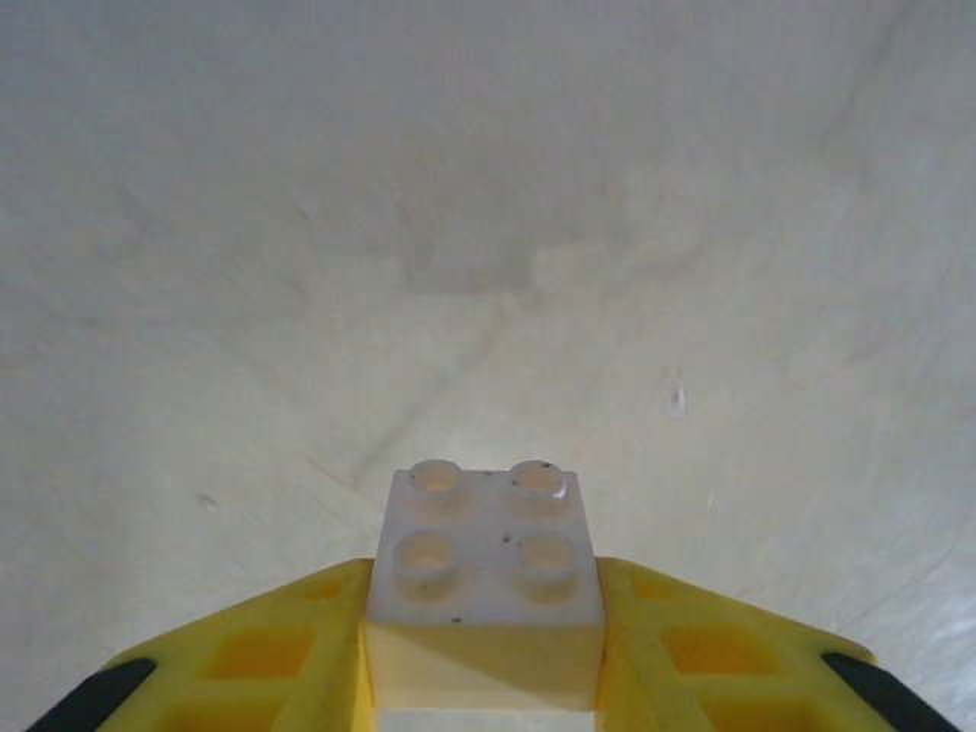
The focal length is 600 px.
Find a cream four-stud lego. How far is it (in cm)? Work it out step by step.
Pixel: (482, 568)
Edges: (371, 583), (600, 586)
Size in pixels = sqrt((600 - 371)**2 + (586 - 583)**2) = 229 px
Actual size ~ 3.1 cm
Depth = focal length * actual size / size in pixels = 600 * 3.1 / 229 = 8.1 cm
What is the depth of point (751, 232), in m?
0.154
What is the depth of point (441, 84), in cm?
14.1
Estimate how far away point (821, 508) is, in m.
0.178
